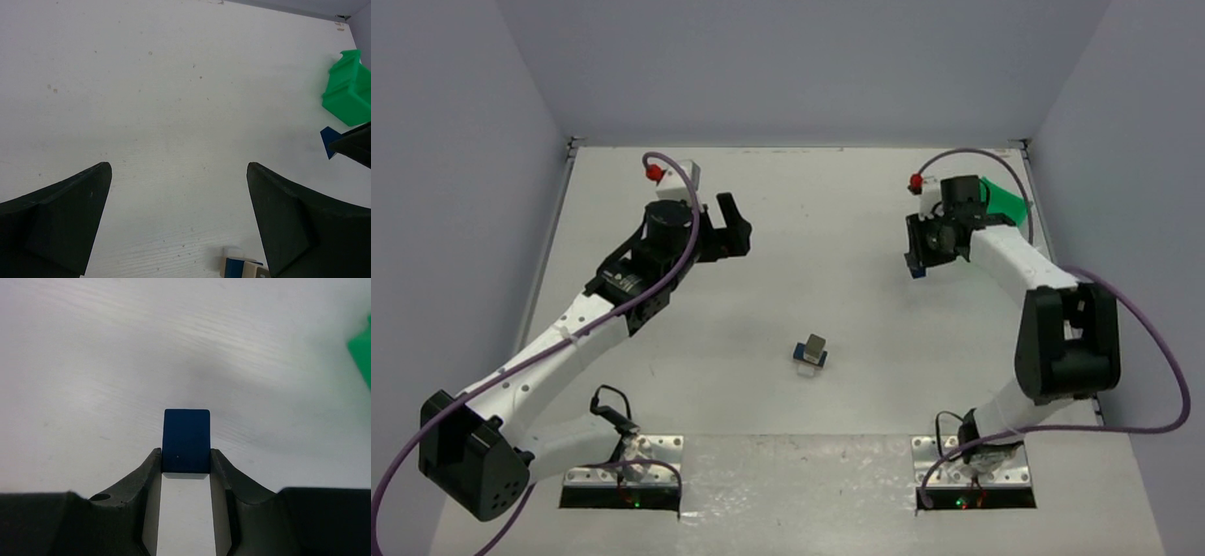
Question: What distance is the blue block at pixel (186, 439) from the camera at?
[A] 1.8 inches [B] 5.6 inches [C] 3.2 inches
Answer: B

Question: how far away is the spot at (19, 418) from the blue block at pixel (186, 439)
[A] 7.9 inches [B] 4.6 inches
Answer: A

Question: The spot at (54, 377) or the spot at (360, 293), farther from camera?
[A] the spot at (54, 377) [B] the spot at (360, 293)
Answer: A

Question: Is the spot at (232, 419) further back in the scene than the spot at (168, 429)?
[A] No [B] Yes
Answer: B

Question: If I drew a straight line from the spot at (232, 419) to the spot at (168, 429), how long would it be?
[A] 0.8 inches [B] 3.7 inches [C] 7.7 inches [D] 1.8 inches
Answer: B

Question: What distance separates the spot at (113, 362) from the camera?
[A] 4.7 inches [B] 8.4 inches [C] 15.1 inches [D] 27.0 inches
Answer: B

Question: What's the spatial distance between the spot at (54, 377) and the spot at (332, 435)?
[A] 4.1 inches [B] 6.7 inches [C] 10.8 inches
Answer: C

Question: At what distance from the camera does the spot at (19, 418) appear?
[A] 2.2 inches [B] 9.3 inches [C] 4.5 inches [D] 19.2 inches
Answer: B

